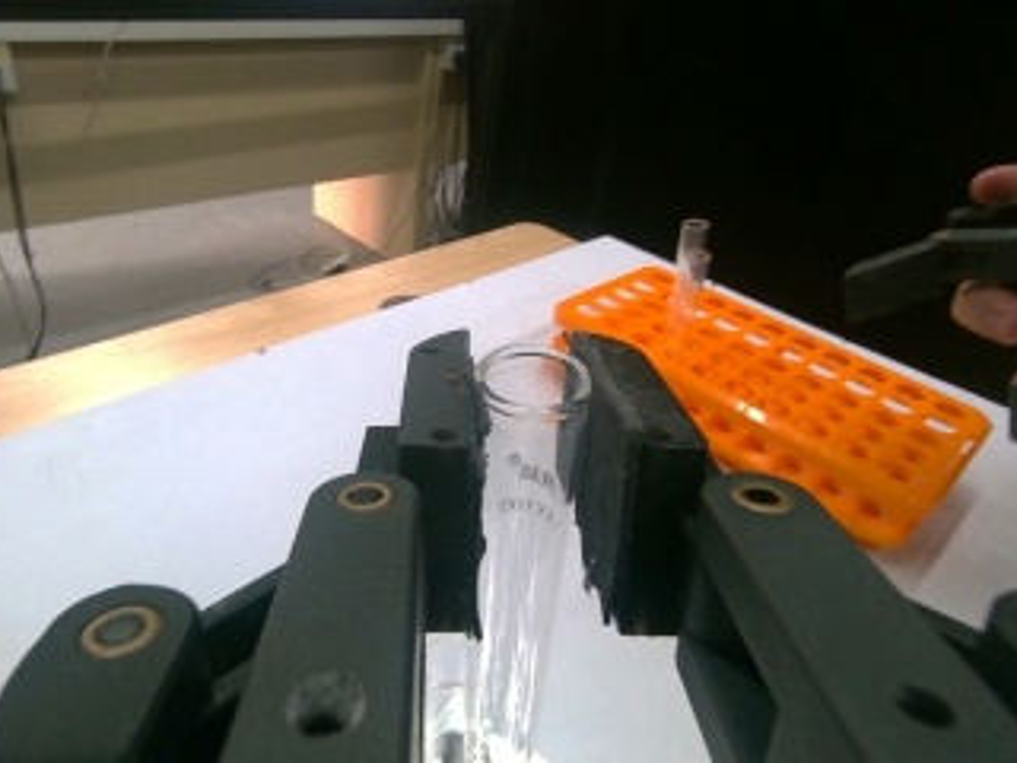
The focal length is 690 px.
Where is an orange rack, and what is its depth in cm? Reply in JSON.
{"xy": [815, 418], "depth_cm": 38.5}
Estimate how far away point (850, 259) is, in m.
1.08
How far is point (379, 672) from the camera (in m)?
0.05
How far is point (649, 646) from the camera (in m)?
0.31
